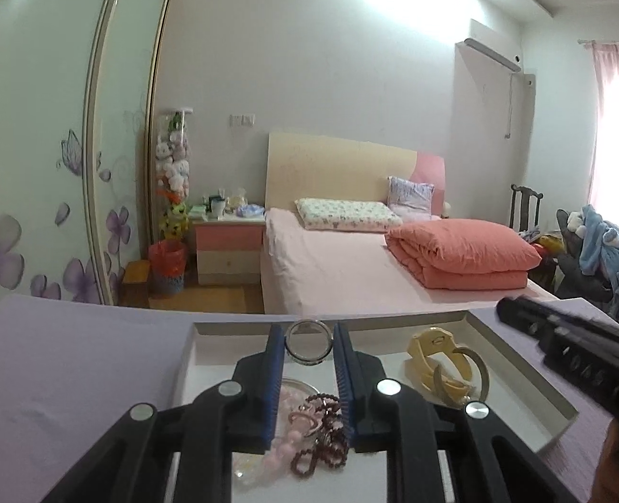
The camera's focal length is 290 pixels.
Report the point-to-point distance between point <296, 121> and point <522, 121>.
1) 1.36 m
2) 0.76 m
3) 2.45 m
3
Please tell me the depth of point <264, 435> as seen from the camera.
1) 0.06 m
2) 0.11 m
1
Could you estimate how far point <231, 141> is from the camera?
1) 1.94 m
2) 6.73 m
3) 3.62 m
1
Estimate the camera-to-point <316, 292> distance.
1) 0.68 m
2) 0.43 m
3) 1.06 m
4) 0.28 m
3
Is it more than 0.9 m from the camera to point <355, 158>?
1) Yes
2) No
1
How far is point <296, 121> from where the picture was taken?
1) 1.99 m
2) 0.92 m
1
